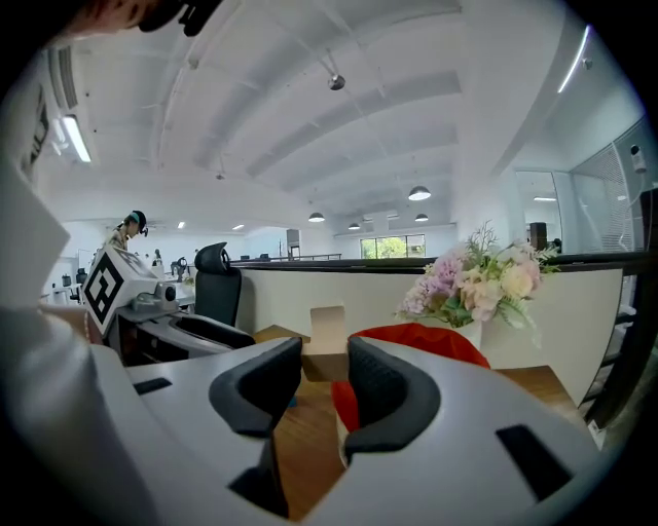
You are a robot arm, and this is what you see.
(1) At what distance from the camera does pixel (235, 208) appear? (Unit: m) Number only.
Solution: 4.122
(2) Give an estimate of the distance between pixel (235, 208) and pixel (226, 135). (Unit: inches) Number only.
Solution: 85.4
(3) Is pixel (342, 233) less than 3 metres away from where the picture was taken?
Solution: no
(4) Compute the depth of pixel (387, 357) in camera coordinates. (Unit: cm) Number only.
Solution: 6.6
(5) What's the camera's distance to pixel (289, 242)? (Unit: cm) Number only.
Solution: 564.2
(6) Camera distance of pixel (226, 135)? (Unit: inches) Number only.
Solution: 91.0
